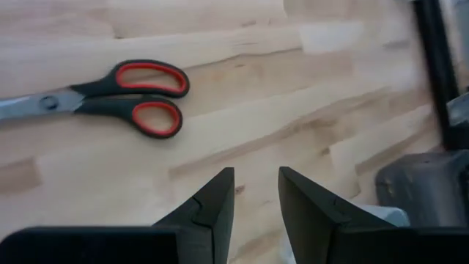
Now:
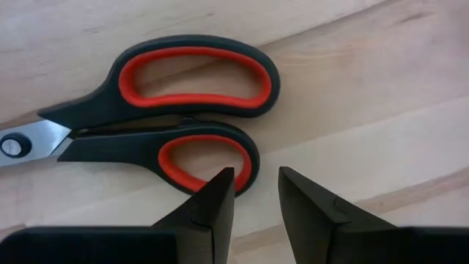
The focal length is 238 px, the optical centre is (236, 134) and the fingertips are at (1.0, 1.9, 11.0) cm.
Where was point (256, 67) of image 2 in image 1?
[180, 77]
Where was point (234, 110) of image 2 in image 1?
[170, 93]
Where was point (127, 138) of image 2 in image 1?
[116, 101]
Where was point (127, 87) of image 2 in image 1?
[119, 78]
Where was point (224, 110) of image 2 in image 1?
[165, 93]
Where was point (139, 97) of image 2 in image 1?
[124, 83]
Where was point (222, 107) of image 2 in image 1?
[164, 91]
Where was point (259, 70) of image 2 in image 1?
[181, 78]
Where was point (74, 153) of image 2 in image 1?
[84, 108]
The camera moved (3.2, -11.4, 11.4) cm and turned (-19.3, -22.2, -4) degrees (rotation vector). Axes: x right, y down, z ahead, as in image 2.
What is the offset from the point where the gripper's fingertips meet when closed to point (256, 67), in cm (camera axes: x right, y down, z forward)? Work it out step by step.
Same point in image 1: (180, 77)
Lens distortion: small
Corrected for the turn = (180, 77) rotated by (19.3, 22.2, 4) degrees = (281, -20)
Parallax in y = -20 - 67 = -87 px
Pixels from centre = -20 - 134 = -154 px
Depth = (focal length * move down - pixels from centre * move ahead) / parallax = (238 * (-11.4) - (-154) * 11.4) / (-87) = (-2713.2 - (-1755.6)) / (-87) = -957.6 / (-87) = 11.0 cm
Right of the camera = (x - centre x) * depth / focal length = (256 - 236) * 11.0 / 238 = 0.9 cm
Down from the camera = (y - centre y) * depth / focal length = (67 - 134) * 11.0 / 238 = -3.1 cm
From the fingertips = (right, down, depth) - fingertips = (0.9, -3.1, 11.0) - (1.0, 1.9, 11.0) = (-0.1, -5.0, 0.0) cm
If I closed now, would that point be between the fingertips? no
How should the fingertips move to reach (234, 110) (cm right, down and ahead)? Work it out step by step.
Same point in image 1: (170, 93)
Lens distortion: small
Corrected for the turn = (170, 93) rotated by (19.3, 22.2, 4) degrees = (269, 2)
Parallax in y = 2 - 110 = -108 px
Pixels from centre = 2 - 134 = -132 px
Depth = (focal length * move down - pixels from centre * move ahead) / parallax = (238 * (-11.4) - (-132) * 11.4) / (-108) = (-2713.2 - (-1504.8)) / (-108) = -1208.4 / (-108) = 11.2 cm
Right of the camera = (x - centre x) * depth / focal length = (234 - 236) * 11.2 / 238 = -0.1 cm
Down from the camera = (y - centre y) * depth / focal length = (110 - 134) * 11.2 / 238 = -1.1 cm
From the fingertips = (right, down, depth) - fingertips = (-0.1, -1.1, 11.2) - (1.0, 1.9, 11.0) = (-1.1, -3.0, 0.2) cm
If I closed now, would that point be between the fingertips? no
